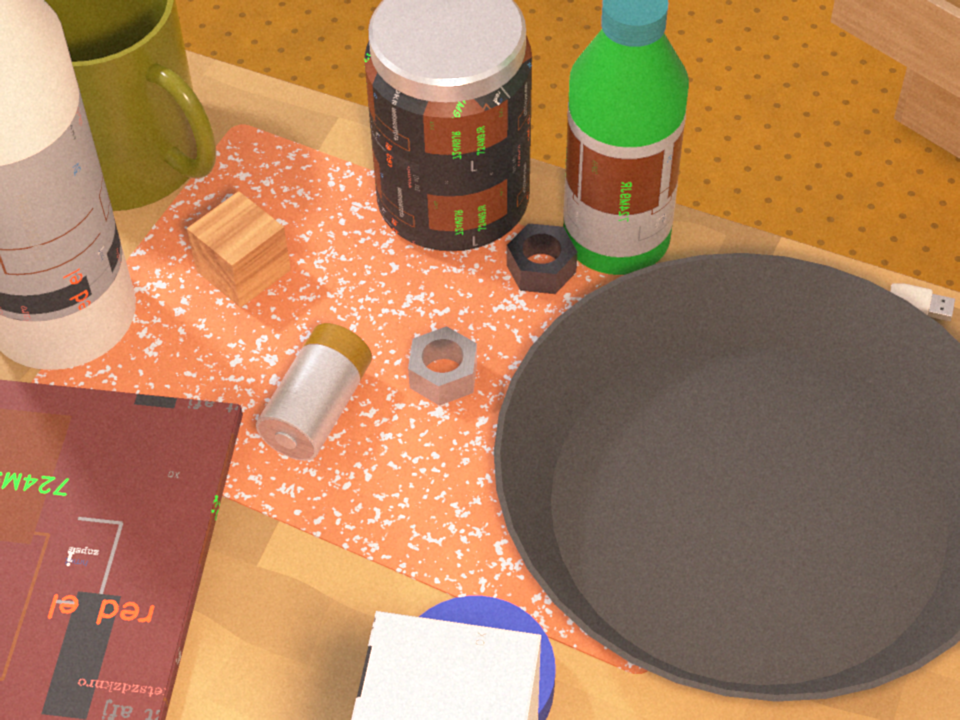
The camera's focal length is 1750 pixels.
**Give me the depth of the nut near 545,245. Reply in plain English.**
916 mm or so.

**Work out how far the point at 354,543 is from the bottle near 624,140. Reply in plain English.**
Around 229 mm, point to point.

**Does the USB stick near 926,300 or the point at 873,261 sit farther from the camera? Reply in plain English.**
The point at 873,261 is further away.

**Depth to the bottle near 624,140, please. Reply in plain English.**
832 mm or so.

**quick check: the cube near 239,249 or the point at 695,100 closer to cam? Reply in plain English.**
That would be the cube near 239,249.

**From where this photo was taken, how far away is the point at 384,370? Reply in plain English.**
About 879 mm.

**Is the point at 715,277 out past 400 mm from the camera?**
Yes

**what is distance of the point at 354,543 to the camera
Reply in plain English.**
It's roughly 820 mm from the lens.

